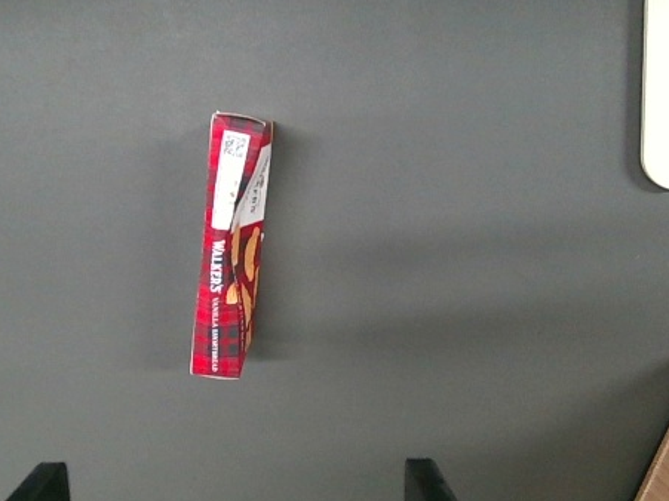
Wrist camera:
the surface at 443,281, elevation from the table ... 0.000 metres
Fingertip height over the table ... 0.395 metres
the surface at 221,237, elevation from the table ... 0.107 metres
